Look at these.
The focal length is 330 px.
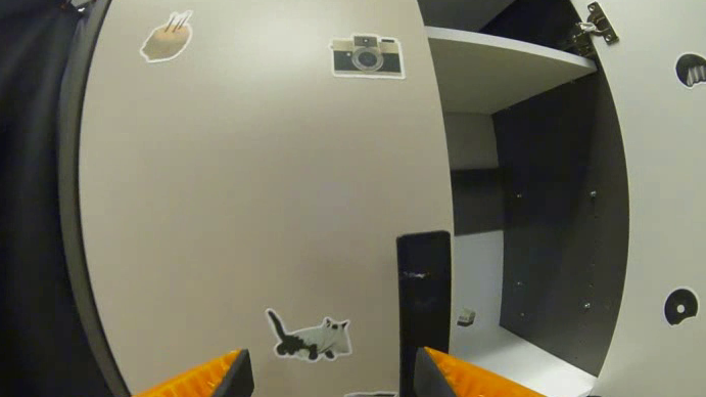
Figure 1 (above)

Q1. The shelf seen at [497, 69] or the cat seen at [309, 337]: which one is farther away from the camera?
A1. The shelf

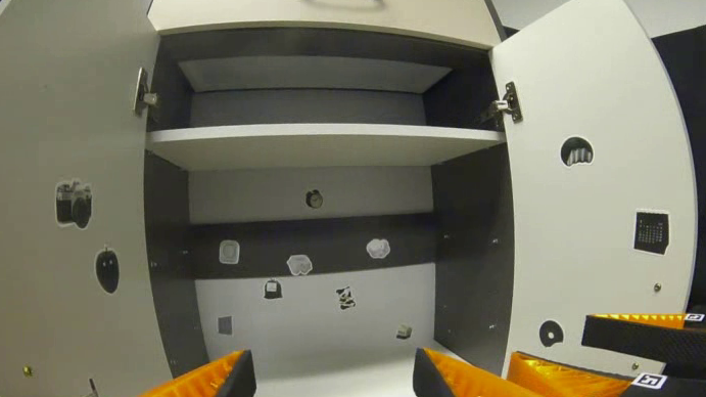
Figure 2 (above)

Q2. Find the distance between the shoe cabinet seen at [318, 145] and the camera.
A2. 40.8cm

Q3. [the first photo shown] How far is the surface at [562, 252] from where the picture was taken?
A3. 36.7cm

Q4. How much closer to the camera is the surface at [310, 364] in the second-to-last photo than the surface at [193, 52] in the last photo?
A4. 18.6cm

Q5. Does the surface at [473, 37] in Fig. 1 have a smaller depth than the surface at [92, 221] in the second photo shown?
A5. No

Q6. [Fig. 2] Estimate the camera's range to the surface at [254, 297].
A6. 55.7cm

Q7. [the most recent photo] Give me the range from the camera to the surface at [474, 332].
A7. 49.2cm

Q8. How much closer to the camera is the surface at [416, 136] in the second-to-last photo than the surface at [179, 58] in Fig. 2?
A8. 18.4cm

